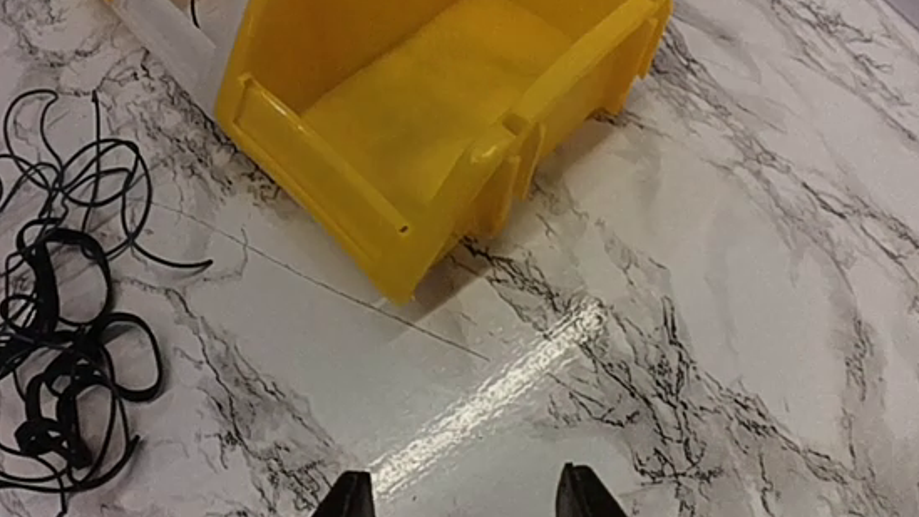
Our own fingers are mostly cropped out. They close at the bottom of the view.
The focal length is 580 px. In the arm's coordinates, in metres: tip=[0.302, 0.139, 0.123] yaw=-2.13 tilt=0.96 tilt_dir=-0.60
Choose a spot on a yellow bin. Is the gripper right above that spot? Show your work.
Yellow bin: at (426, 54)
Spot straight below the gripper: (449, 497)
Error right in the picture ≈ -0.012 m
Error up in the picture ≈ 0.206 m
Picture right, in the arm's axes = (cos(yaw), sin(yaw)) = (cos(-2.13), sin(-2.13)) = (-0.531, -0.848)
Picture up, in the arm's axes = (-sin(yaw), cos(yaw)) = (0.848, -0.531)
Move = error right × picture right + error up × picture up = -0.012 × (-0.531, -0.848) + 0.206 × (0.848, -0.531) = (0.181, -0.099) m
Goal = tip + move = (0.302, 0.139) + (0.181, -0.099) = (0.483, 0.040) m
Length of the move = √(0.181² + (-0.099)²) = 0.206 m
Lined up (within 0.02 m)? 0.206 ≥ 0.02, so no
